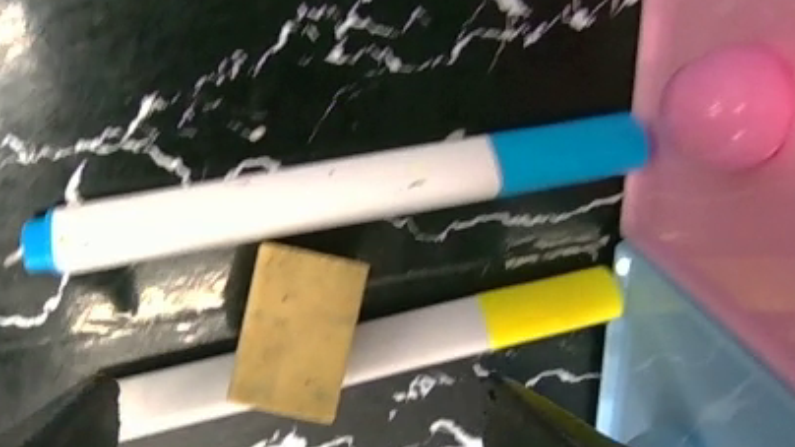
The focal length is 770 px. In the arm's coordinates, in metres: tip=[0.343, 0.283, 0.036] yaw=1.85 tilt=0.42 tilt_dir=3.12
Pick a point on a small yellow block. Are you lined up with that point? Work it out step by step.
Small yellow block: pixel (304, 304)
Going straight down, the gripper lands at: (293, 385)
Gap right in the image: about 0.003 m
Gap up in the image: about 0.015 m
Image right, in the arm's axes = (cos(yaw), sin(yaw)) = (cos(1.85), sin(1.85)) = (-0.276, 0.961)
Image up, in the arm's axes = (-sin(yaw), cos(yaw)) = (-0.961, -0.276)
Move = gap right * image right + gap up * image up = 0.003 * (-0.276, 0.961) + 0.015 * (-0.961, -0.276) = (-0.015, -0.001) m
Goal = tip + move = (0.343, 0.283) + (-0.015, -0.001) = (0.328, 0.282) m
Length of the move = sqrt((-0.015)^2 + (-0.001)^2) = 0.015 m
Lined up (within 0.02 m)? 0.015 < 0.02, so yes
